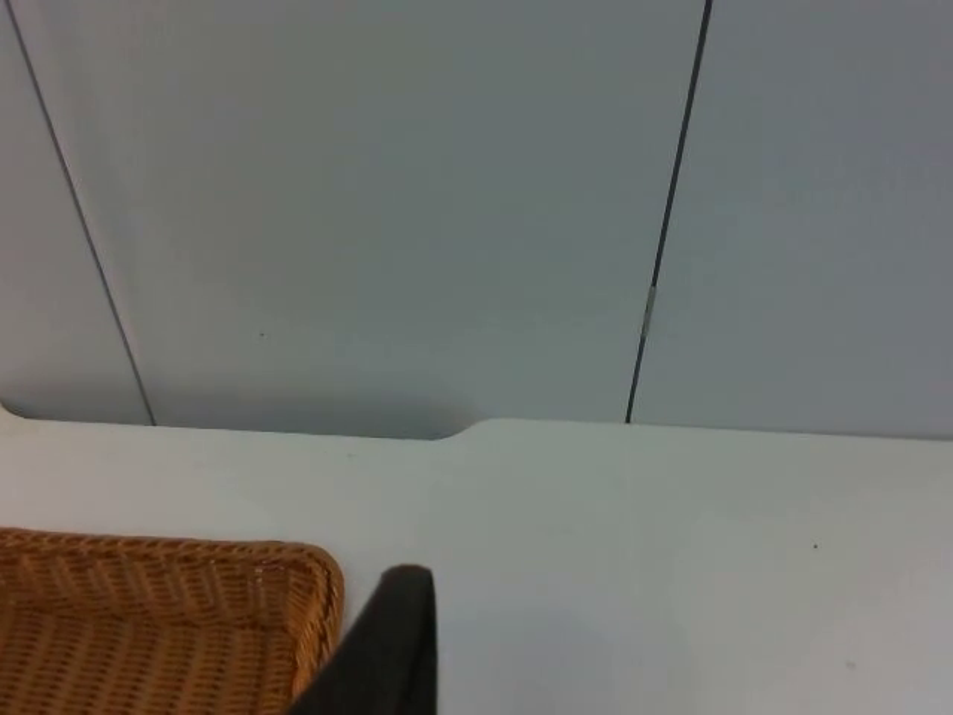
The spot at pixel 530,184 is 9 inches above the table.
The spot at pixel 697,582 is 0 inches above the table.
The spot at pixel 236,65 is 12 inches above the table.
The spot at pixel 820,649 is 0 inches above the table.
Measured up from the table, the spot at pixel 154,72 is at 12 inches.
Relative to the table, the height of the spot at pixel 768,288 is 6 inches.
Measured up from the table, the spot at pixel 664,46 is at 13 inches.
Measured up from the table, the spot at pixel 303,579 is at 2 inches.
